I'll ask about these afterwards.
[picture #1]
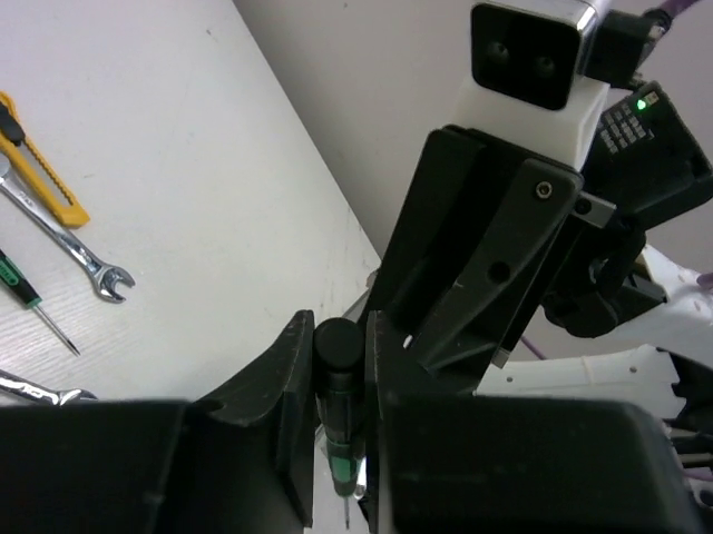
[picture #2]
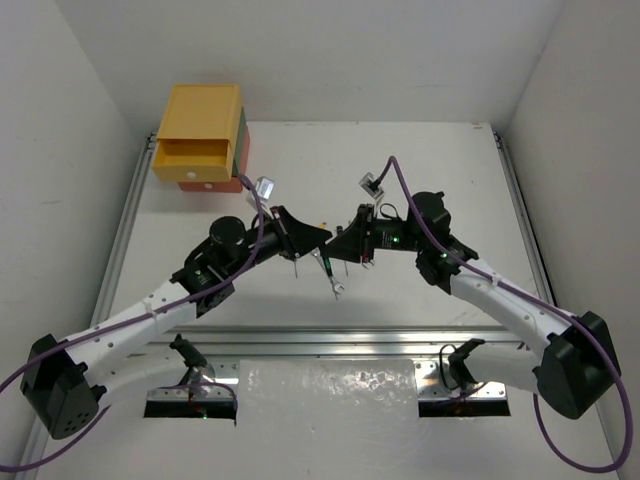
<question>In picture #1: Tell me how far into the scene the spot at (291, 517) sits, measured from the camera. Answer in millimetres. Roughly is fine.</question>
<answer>81</answer>
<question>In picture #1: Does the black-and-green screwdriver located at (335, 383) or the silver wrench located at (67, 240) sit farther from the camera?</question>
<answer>silver wrench</answer>
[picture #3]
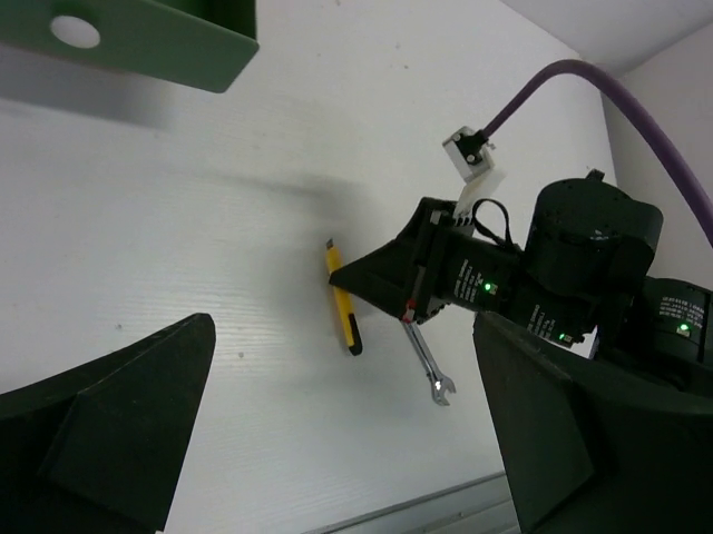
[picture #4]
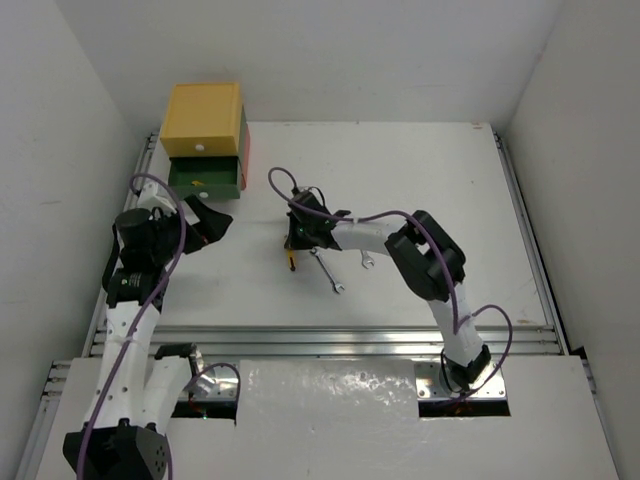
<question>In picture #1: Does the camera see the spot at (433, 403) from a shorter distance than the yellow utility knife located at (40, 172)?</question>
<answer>Yes</answer>
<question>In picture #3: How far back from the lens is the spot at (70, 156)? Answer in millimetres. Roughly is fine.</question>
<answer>303</answer>
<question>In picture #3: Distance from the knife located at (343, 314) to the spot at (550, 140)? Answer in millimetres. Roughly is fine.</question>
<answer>519</answer>
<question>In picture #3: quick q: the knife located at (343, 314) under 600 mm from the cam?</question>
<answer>Yes</answer>
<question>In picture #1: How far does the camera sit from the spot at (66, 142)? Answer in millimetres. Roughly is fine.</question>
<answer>388</answer>
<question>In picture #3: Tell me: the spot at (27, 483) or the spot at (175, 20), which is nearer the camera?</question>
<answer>spot at (27, 483)</answer>
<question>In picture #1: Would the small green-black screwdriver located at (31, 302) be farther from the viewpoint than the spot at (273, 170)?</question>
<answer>No</answer>
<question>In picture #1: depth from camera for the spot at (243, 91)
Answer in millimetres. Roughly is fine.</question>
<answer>636</answer>
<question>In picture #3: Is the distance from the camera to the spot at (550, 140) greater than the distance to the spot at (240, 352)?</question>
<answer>Yes</answer>
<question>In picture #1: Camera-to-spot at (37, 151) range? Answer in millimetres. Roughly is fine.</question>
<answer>359</answer>
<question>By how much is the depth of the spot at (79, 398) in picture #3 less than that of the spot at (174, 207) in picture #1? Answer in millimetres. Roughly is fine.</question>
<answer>376</answer>
